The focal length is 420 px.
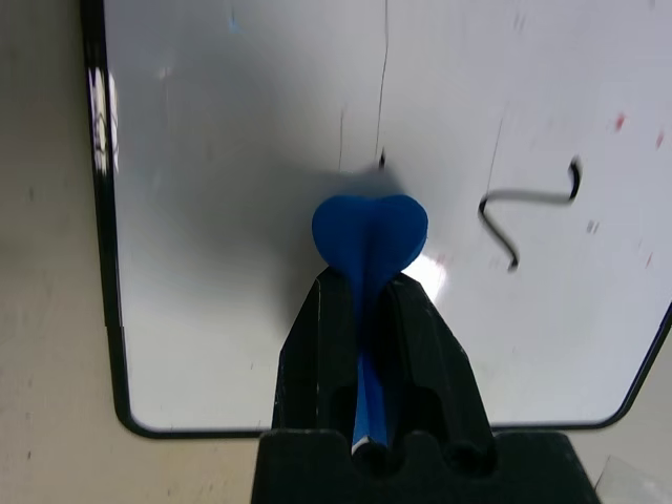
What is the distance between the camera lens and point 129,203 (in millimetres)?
120

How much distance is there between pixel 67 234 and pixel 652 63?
18.6cm

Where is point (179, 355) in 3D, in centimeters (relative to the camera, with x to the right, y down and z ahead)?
(-5.1, 3.5, 14.0)

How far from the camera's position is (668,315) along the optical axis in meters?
0.168

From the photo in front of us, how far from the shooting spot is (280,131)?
0.120 m

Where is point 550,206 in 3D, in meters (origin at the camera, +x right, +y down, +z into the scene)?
(0.076, -0.016, 0.141)

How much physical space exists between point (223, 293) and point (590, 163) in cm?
13.0

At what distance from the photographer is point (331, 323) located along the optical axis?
3.68 inches

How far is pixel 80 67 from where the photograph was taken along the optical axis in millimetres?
104

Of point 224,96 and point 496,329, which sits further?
point 496,329

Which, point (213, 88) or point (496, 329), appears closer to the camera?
point (213, 88)

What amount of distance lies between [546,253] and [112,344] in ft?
0.501

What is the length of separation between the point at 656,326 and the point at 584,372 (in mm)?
35

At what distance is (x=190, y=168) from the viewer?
0.392ft

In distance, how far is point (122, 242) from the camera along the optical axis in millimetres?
123

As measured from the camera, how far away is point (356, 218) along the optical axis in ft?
0.376

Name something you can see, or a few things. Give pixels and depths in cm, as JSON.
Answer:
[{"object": "eraser", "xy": [370, 237], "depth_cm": 11.4}]
